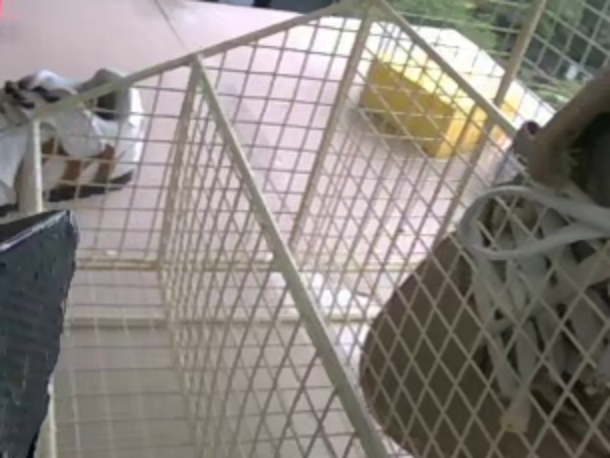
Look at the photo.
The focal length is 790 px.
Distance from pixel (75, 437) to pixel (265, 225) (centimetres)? About 14.4cm, straight-line.
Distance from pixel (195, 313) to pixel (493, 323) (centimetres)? About 18.3cm, straight-line.
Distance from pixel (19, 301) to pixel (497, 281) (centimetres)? About 17.9cm, straight-line.
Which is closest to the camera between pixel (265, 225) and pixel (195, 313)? Should be pixel (265, 225).
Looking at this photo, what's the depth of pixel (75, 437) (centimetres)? 32.7cm from the camera.
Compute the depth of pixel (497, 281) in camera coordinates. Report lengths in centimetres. That's 24.0cm.
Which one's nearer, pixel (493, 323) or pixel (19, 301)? Pixel (19, 301) is the nearer one.
